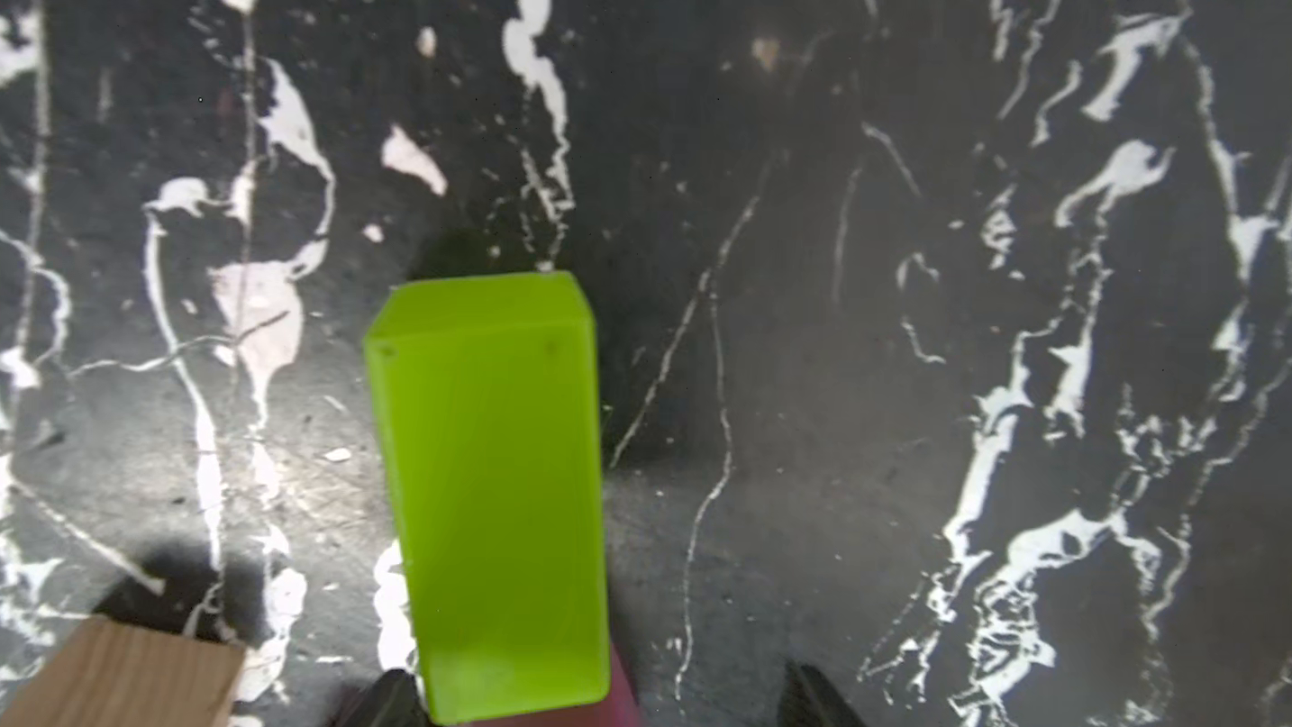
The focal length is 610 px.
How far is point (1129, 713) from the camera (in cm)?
16.5
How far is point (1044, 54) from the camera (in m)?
0.107
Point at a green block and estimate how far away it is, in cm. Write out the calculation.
Position in the image: (477, 345)
Edge pixels: (392, 507), (600, 484)
Span in the image = sqrt((600 - 392)**2 + (507 - 484)**2) = 209 px
Actual span ~ 2.8 cm
Distance from the camera = focal length * actual span / span in the image = 610 * 2.8 / 209 = 8.2 cm
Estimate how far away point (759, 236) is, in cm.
11.0
